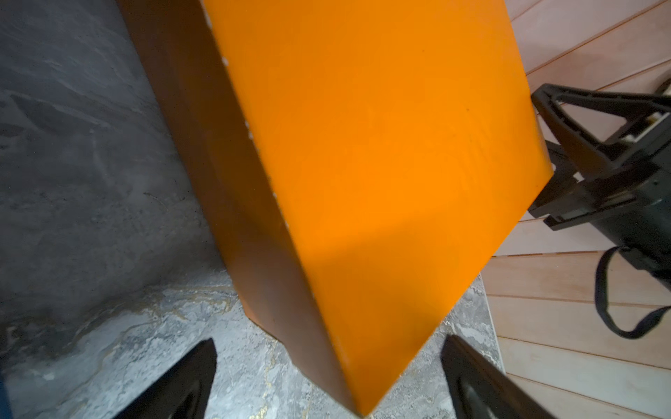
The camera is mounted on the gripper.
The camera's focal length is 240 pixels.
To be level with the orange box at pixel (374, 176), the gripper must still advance 0.4 in.
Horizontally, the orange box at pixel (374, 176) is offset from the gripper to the right.
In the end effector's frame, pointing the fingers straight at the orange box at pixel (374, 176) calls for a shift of 0.5 in right and 2.5 in up.
